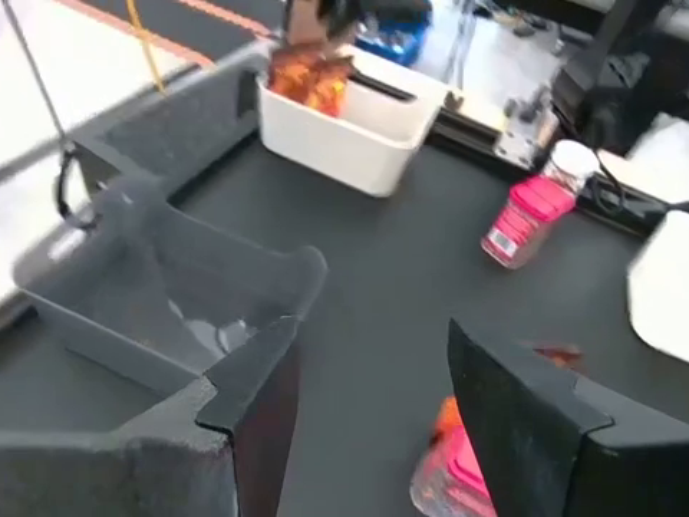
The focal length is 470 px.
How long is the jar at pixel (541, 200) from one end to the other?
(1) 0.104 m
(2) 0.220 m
1

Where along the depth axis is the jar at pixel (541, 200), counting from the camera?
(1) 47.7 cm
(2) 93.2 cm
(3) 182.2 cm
1

